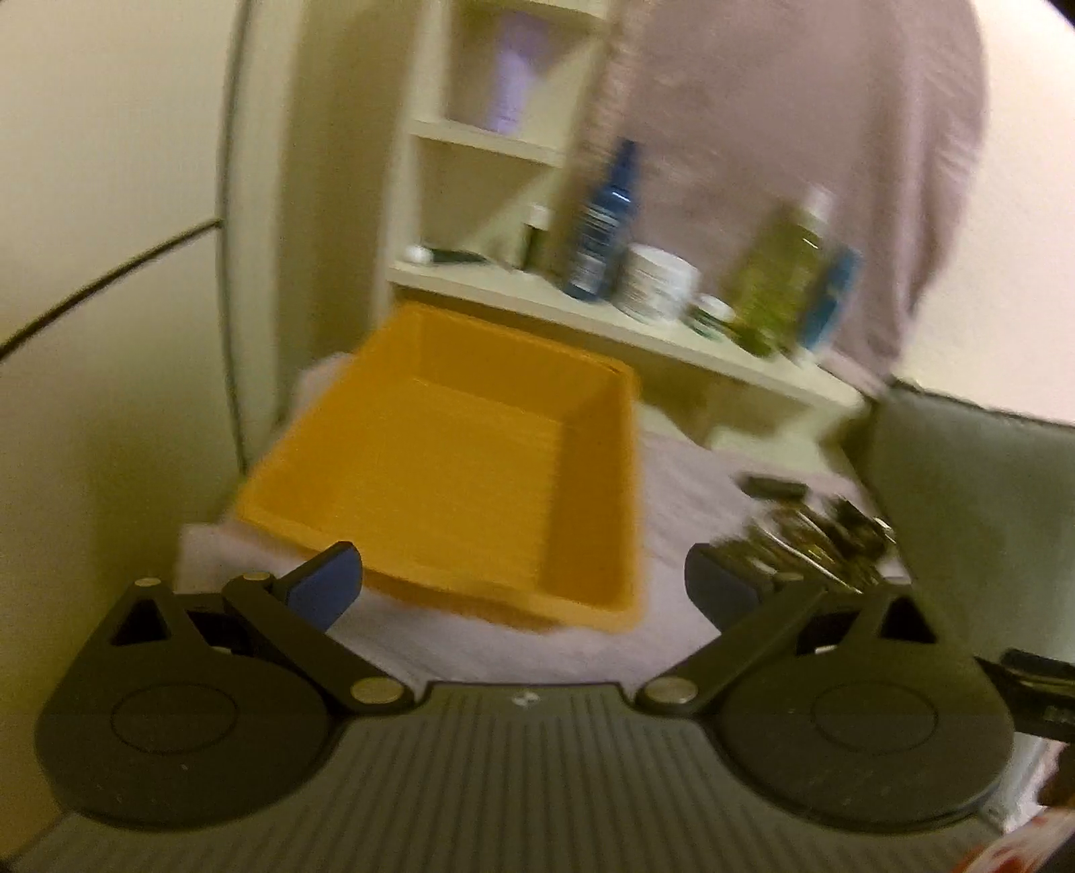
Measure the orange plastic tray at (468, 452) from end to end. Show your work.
Real size ~ 20.6 cm
Endpoints: (301, 419), (636, 515)
Apparent size = sqrt((636 - 301)**2 + (515 - 419)**2) = 348 px
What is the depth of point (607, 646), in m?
0.28
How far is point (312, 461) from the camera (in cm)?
27.5
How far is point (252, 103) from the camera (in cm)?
34.9
